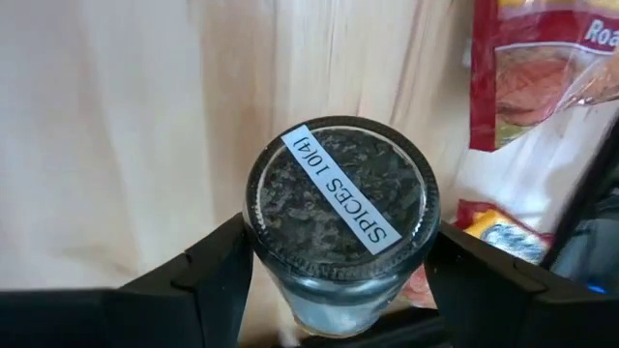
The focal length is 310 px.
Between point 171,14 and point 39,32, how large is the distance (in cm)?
5.0

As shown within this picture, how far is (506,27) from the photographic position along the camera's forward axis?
0.164m

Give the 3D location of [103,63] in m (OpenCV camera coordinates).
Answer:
(-0.089, -0.049, 0.135)

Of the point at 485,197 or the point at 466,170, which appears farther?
the point at 485,197

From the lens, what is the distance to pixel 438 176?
0.245 metres

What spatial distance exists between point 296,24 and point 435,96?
0.105 meters

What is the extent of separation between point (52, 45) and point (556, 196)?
41.7cm

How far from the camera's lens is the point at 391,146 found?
9.4 centimetres

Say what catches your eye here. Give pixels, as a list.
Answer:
- glass spice jar (338, 217)

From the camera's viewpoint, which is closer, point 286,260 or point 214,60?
point 286,260

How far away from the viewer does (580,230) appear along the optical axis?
1.102 feet

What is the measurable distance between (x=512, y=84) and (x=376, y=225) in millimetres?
142

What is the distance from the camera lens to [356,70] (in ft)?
0.582

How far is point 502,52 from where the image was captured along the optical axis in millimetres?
168

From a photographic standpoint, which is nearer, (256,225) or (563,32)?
(256,225)

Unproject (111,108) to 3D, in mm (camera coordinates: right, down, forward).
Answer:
(-92, -31, 145)

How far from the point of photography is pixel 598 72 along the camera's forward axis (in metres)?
0.168

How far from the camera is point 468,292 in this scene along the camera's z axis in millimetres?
76
